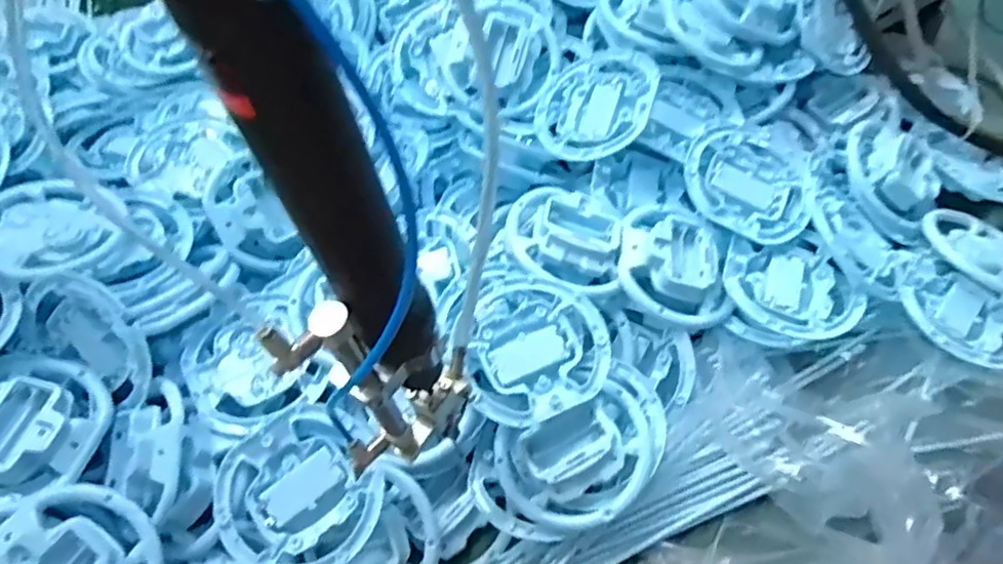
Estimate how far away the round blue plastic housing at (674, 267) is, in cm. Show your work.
Edges: (675, 207), (675, 327)
Actual size ≈ 9.0 cm
Size in the image = 327 − 207 = 120 px
Focal length ≈ 670 px
Depth = focal length × actual size ÷ size in the image = 670 × 9.0 ÷ 120 = 50.2 cm
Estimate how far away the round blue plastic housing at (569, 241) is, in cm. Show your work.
Edges: (504, 241), (620, 241)
Actual size ≈ 8.6 cm
Size in the image = 620 − 504 = 116 px
Depth = focal length × actual size ÷ size in the image = 670 × 8.6 ÷ 116 = 49.7 cm
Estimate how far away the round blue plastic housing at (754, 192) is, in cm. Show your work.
Edges: (684, 183), (809, 183)
Actual size ≈ 10.0 cm
Size in the image = 809 − 684 = 125 px
Depth = focal length × actual size ÷ size in the image = 670 × 10.0 ÷ 125 = 53.6 cm
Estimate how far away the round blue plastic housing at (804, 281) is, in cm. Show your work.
Edges: (724, 289), (864, 290)
Actual size ≈ 10.3 cm
Size in the image = √((864 − 724)² + (290 − 289)²) = 140 px
Depth = focal length × actual size ÷ size in the image = 670 × 10.3 ÷ 140 = 49.3 cm
